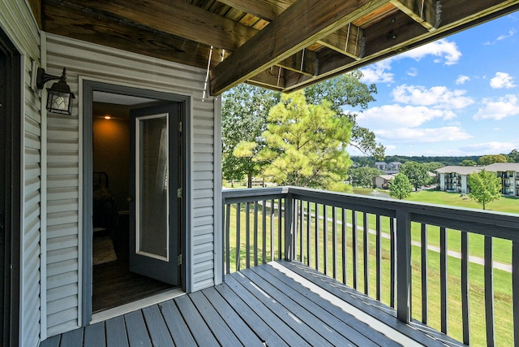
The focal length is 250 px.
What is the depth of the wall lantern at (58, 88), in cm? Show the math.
Edges: (43, 68), (58, 114)
True size ≈ 36.1 cm
Size in the image = √((58 − 43)² + (114 − 68)²) = 48 px
Distance from the camera = focal length × true size ÷ size in the image = 250 × 36.1 ÷ 48 = 188.0 cm
